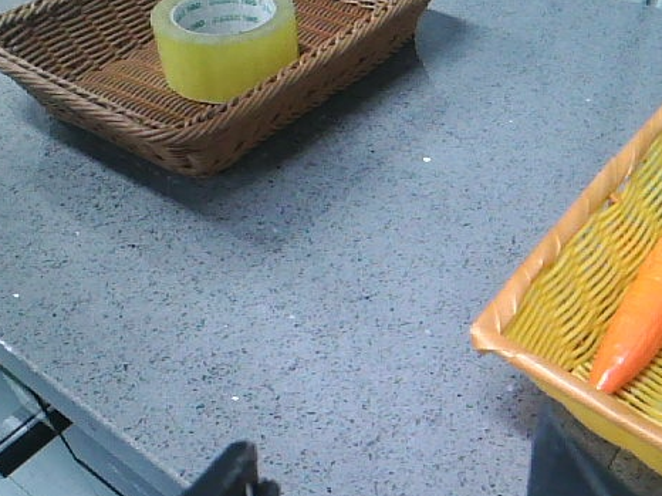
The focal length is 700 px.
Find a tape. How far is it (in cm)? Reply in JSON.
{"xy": [226, 34], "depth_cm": 51.8}
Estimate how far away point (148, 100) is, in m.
0.559
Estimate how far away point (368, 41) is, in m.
0.538
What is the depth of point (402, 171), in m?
0.510
